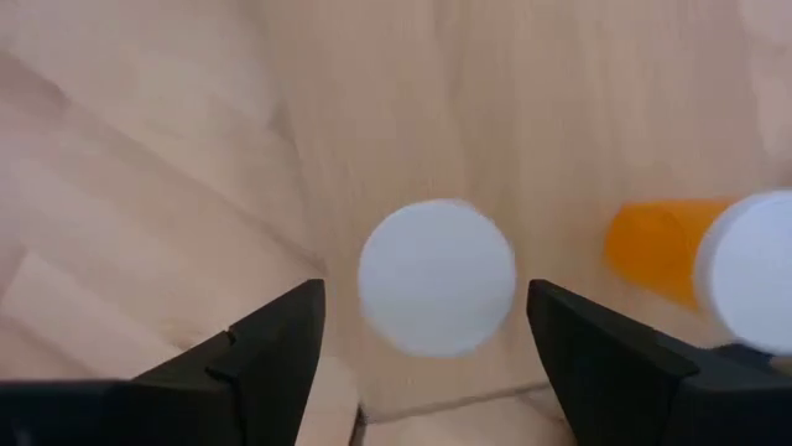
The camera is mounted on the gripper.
Question: left or right to line up w/ the white cap at (744,258)?
A) left B) right
Answer: B

Question: how far is the white cap at (744,258) off the gripper line vertically in the hand cam
Answer: 0.8 cm up

Question: How far does the white cap at (744,258) lie from the point of view of this shot?
A) 5.2 cm B) 11.0 cm
Answer: B

